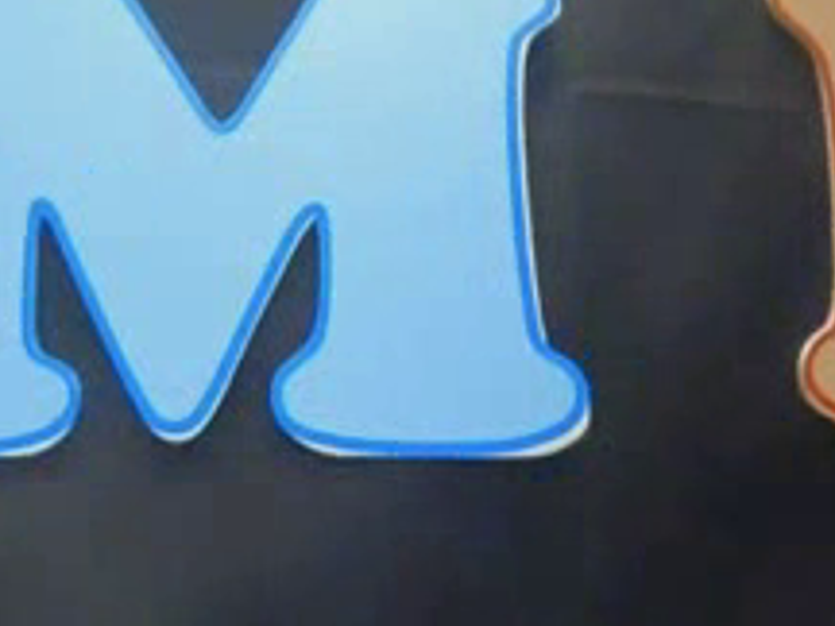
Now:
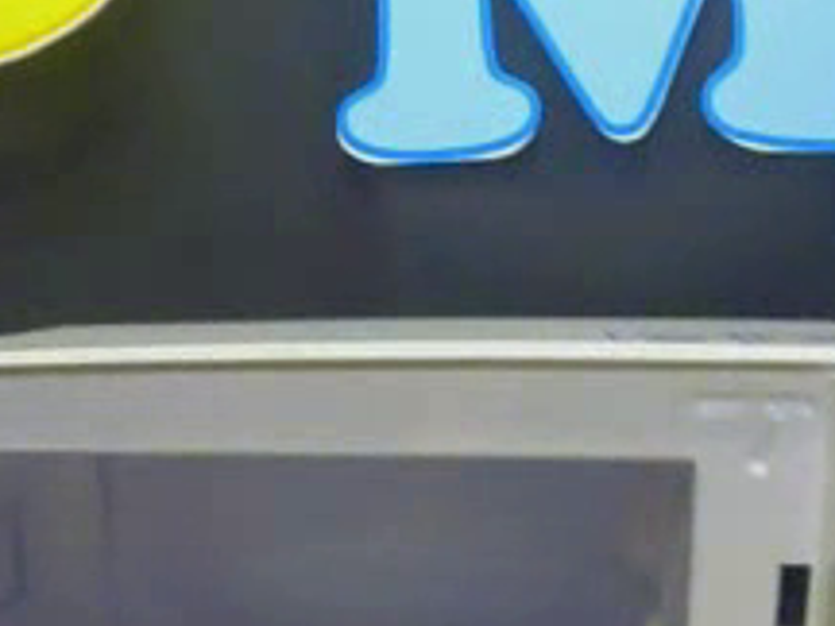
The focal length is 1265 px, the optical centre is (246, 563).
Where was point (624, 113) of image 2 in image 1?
[177, 406]
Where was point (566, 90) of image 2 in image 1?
[113, 375]
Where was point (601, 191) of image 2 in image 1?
[143, 494]
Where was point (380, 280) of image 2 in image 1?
out of view
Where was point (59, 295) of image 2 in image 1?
out of view
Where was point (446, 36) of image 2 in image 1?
out of view
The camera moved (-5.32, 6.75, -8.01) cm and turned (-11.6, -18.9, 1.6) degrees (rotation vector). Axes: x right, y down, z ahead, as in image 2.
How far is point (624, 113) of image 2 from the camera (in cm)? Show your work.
Match in image 1: (177, 406)
Lens distortion: too large to triangulate
Estimated depth ~ 59.0 cm
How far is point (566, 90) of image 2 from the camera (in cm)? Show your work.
Match in image 1: (113, 375)
Lens distortion: too large to triangulate
Estimated depth ~ 59.9 cm
